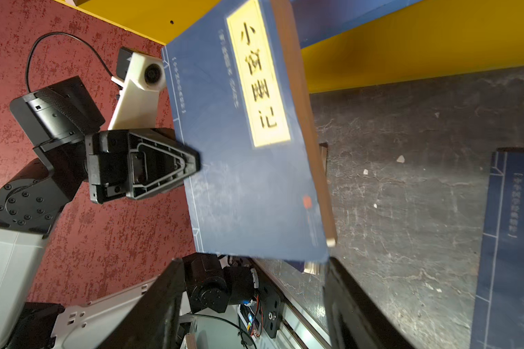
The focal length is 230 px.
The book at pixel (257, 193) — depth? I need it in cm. Looks like 16.8 cm.
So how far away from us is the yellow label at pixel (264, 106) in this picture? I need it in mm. Its depth is about 156 mm.
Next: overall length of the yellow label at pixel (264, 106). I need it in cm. Around 9.2 cm long.
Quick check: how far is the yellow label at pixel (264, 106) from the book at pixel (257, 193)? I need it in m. Somewhere around 0.059 m.
